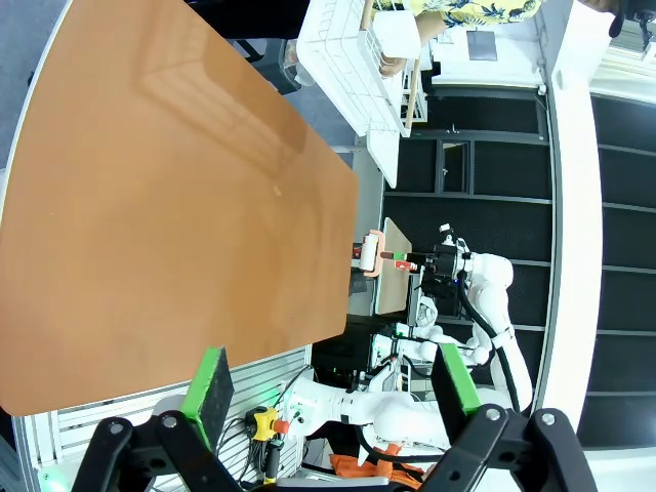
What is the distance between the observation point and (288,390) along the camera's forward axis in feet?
3.326

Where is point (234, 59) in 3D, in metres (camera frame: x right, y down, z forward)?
(-0.171, -0.350, 0.604)

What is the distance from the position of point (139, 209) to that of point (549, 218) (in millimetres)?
3466

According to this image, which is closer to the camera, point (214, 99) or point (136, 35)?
point (136, 35)

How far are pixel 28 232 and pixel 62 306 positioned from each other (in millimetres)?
92

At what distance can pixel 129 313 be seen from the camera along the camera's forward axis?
1.422 feet

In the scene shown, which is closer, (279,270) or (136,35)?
(136,35)

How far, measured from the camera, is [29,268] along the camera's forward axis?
0.956 ft

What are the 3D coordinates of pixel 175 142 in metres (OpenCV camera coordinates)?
(-0.222, -0.158, 0.496)

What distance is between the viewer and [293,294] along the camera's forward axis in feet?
3.002

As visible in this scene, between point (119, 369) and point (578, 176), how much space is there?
3634mm

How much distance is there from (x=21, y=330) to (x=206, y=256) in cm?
33.5

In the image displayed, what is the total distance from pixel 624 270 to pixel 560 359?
104.2 cm

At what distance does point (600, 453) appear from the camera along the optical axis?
251.4 cm

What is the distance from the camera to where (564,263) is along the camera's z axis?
2833 mm

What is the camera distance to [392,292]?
199.2 cm

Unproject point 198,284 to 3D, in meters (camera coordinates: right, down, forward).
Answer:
(-0.207, 0.053, 0.569)

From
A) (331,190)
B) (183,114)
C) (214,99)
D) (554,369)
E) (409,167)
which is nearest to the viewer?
(183,114)

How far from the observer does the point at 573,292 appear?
278.3 centimetres

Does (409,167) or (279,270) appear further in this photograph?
(409,167)

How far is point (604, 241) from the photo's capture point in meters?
2.742

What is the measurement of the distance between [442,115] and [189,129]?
11.173ft

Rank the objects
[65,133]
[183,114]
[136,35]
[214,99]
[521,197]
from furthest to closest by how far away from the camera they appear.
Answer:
1. [521,197]
2. [214,99]
3. [183,114]
4. [136,35]
5. [65,133]
